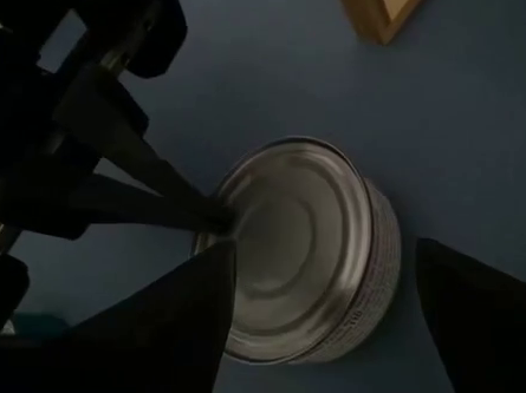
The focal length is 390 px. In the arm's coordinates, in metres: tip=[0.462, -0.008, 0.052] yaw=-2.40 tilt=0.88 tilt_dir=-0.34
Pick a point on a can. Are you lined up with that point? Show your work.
Can: at (315, 234)
Spot straight below the gripper: (370, 269)
Offset right in the picture ≈ -0.022 m
Offset up in the picture ≈ 0.016 m
Picture right, in the arm's axes = (cos(yaw), sin(yaw)) = (cos(-2.40), sin(-2.40)) = (-0.737, -0.675)
Picture up, in the arm's axes = (-sin(yaw), cos(yaw)) = (0.675, -0.737)
Move = offset right × picture right + offset up × picture up = -0.022 × (-0.737, -0.675) + 0.016 × (0.675, -0.737) = (0.027, 0.003) m
Goal = tip + move = (0.462, -0.008) + (0.027, 0.003) = (0.489, -0.005) m
Length of the move = √(0.027² + 0.003²) = 0.027 m
Lined up (within 0.02 m)? 0.027 ≥ 0.02, so no
